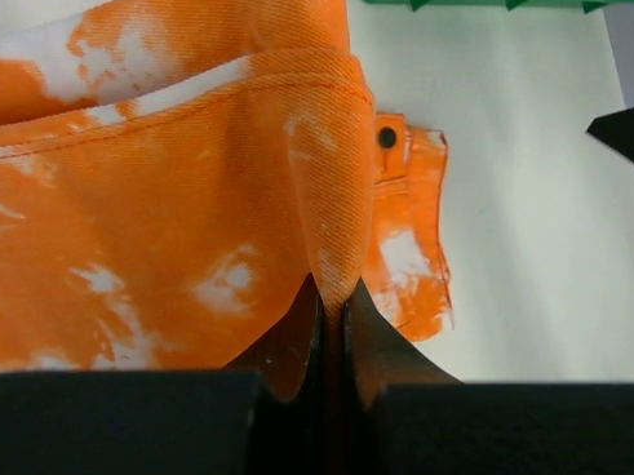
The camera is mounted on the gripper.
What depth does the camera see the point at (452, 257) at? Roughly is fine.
498 mm.
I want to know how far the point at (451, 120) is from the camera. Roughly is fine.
497 mm.
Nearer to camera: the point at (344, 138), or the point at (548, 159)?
The point at (344, 138).
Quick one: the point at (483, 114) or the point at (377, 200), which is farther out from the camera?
The point at (483, 114).
